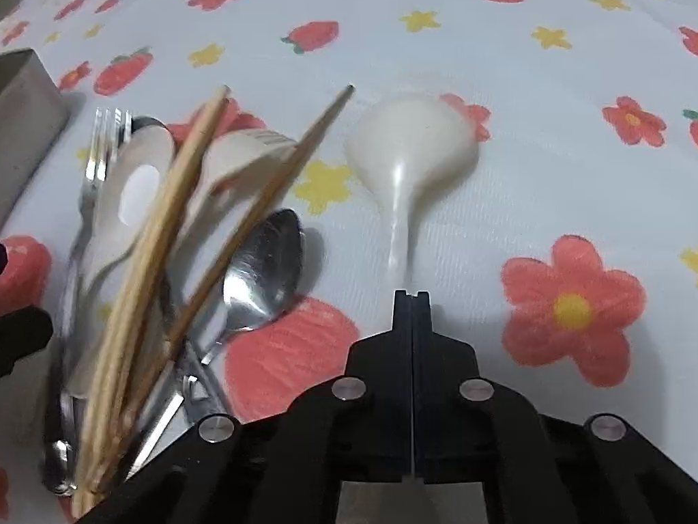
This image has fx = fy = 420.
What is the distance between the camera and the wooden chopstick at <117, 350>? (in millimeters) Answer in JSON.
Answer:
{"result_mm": 115}
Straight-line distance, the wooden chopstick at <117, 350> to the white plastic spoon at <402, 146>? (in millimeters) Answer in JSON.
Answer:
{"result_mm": 134}
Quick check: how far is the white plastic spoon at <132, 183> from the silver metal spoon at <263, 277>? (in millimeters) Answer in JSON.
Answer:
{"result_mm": 89}
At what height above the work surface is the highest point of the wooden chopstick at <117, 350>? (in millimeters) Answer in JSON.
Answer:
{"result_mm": 20}
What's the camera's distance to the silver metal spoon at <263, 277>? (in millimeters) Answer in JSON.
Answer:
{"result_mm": 130}
